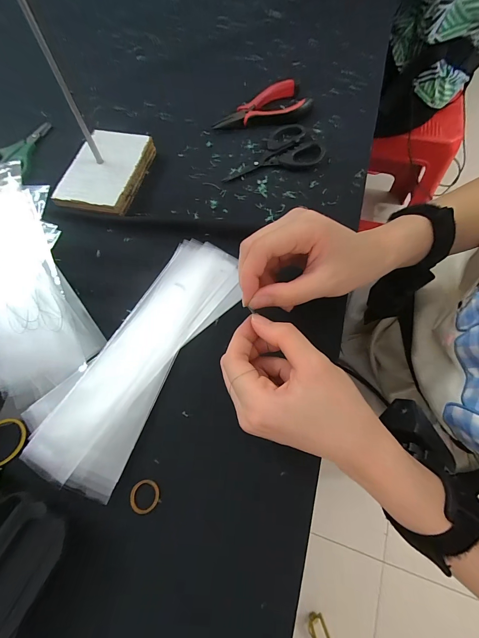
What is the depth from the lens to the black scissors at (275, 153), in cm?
31.3
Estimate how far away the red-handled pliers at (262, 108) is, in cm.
33.3
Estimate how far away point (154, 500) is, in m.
0.192
